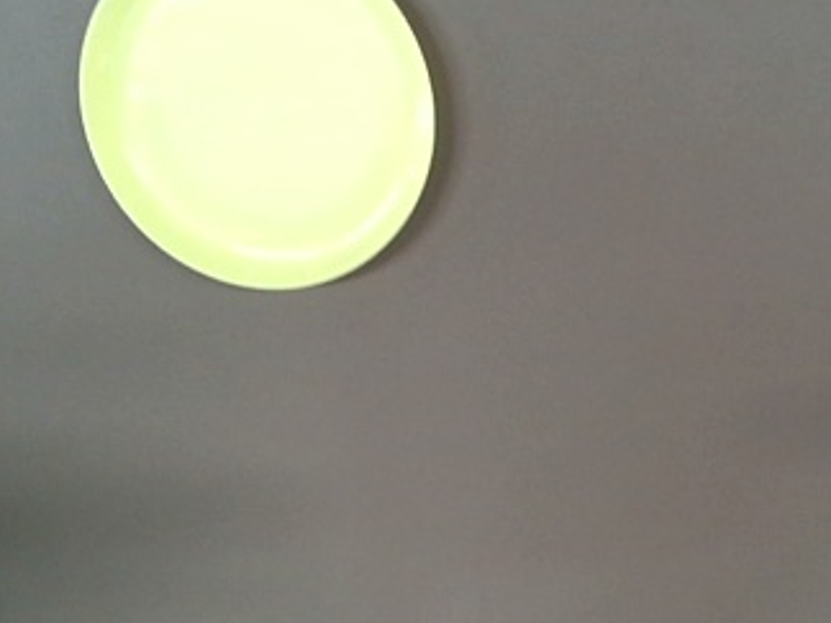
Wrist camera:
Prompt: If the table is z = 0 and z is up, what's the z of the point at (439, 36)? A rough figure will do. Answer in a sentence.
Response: It's 0 cm up.

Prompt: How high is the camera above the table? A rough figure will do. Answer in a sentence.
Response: It's 54 cm up.

